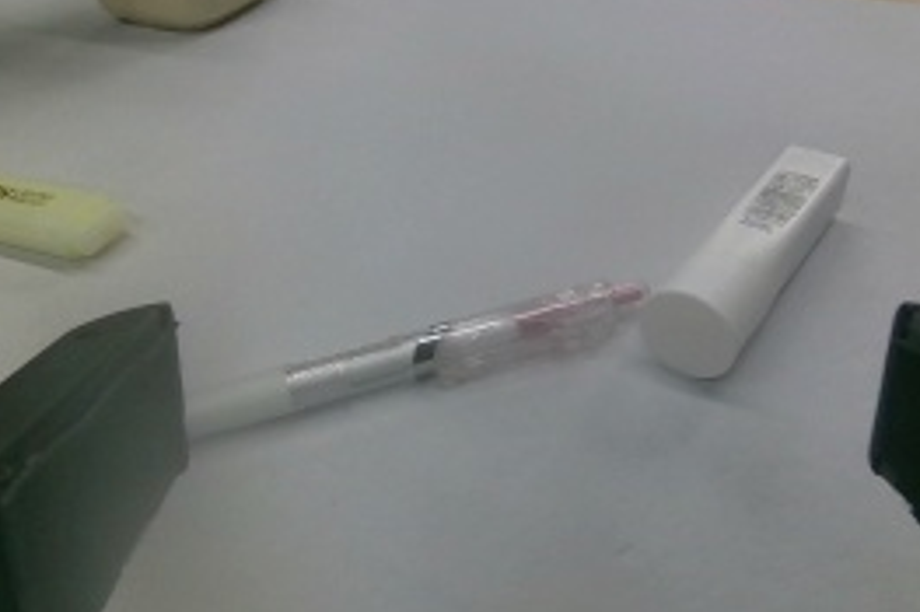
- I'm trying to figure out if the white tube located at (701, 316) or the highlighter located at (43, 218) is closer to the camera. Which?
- The white tube.
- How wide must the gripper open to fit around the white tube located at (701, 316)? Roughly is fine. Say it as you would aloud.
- Twenty-two millimetres.
